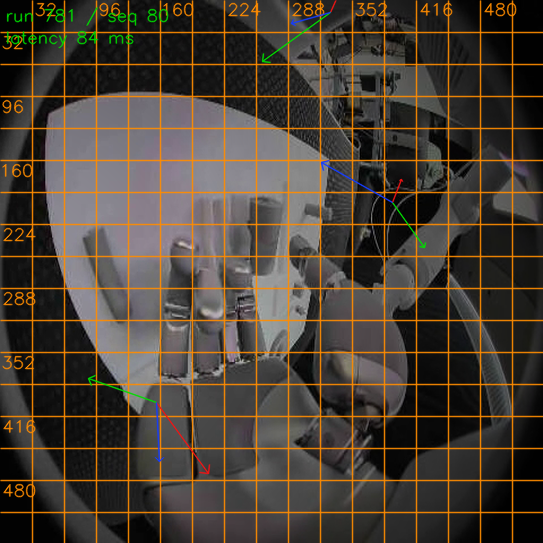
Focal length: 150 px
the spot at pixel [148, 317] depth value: 99 mm.
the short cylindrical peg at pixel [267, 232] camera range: 139 mm.
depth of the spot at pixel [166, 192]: 89 mm.
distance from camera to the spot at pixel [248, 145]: 128 mm.
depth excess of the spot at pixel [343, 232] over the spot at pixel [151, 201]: 449 mm.
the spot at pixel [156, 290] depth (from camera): 101 mm.
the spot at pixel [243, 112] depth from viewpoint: 114 mm.
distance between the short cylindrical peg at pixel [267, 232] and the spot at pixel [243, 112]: 99 mm.
